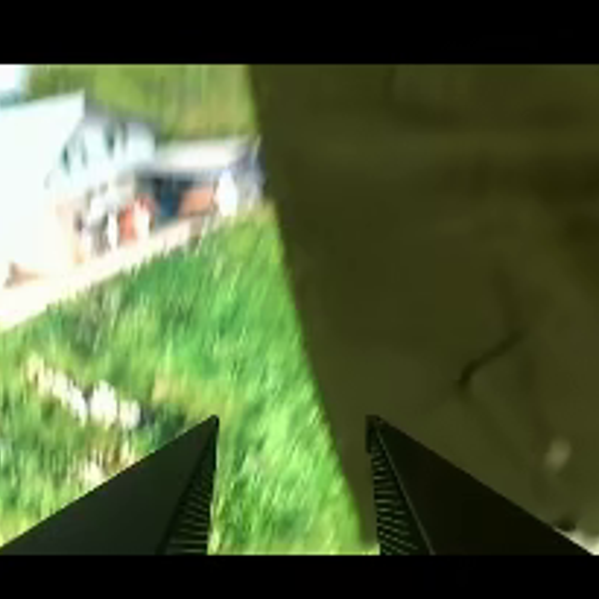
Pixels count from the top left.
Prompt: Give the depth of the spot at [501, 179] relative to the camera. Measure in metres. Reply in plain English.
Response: Judging by eye, the spot at [501, 179] is 0.493 m from the camera.

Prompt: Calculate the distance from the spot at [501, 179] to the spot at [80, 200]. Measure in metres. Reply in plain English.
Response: The segment joining the spot at [501, 179] and the spot at [80, 200] has a length of 0.283 m.

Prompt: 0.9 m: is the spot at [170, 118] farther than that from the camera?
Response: no

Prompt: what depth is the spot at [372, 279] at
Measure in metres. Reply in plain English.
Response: The camera is separated from the spot at [372, 279] by 0.462 m.

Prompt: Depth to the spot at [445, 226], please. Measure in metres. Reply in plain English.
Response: The camera is separated from the spot at [445, 226] by 0.478 m.

